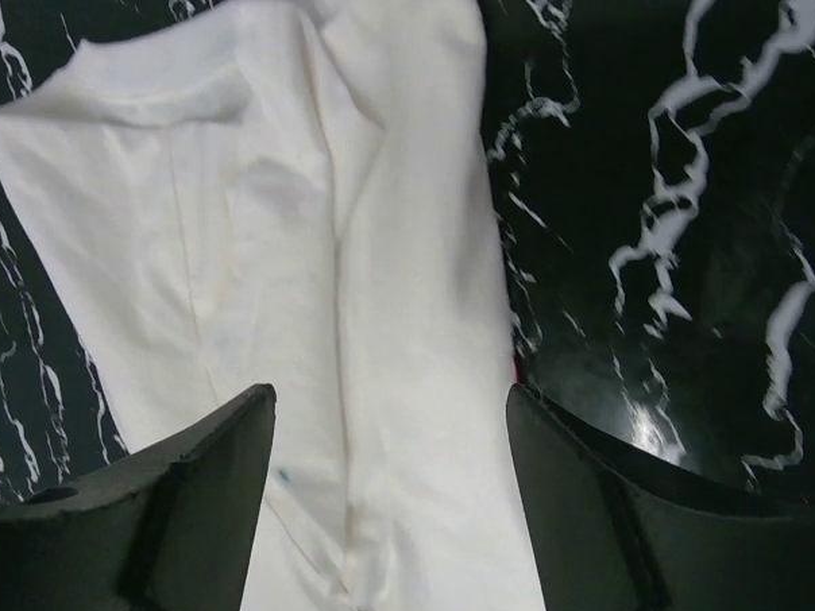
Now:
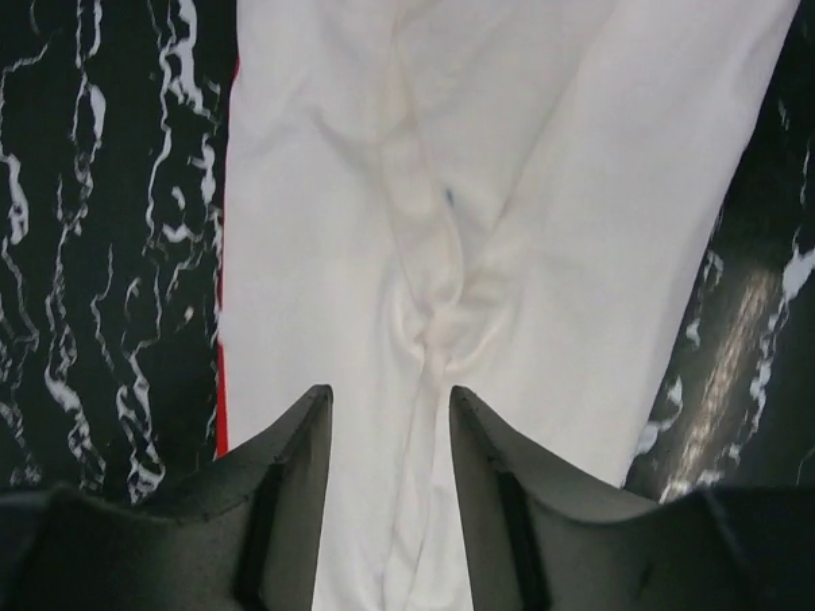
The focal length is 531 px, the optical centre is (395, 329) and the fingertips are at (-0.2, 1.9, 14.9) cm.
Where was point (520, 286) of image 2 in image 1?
[393, 520]
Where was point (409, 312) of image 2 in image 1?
[314, 574]
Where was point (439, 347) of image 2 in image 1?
[358, 585]
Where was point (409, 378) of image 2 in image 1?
out of view
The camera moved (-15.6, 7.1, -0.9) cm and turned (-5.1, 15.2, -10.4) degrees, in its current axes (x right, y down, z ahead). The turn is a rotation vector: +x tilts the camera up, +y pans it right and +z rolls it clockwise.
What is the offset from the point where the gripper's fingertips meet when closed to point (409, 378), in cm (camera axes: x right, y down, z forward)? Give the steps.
Same point in image 1: out of view, so can't triangulate
Estimated depth ≈ 28.7 cm
Right of the camera = (x − centre x) × depth ÷ focal length = (409 − 395) × 28.7 ÷ 531 = 0.8 cm
Down from the camera = (y − centre y) × depth ÷ focal length = (378 − 329) × 28.7 ÷ 531 = 2.6 cm
Offset = (right, down, depth) − fingertips = (0.8, 2.6, 28.7) − (-0.2, 1.9, 14.9) = (1.0, 0.7, 13.8) cm
Between the fingers? no
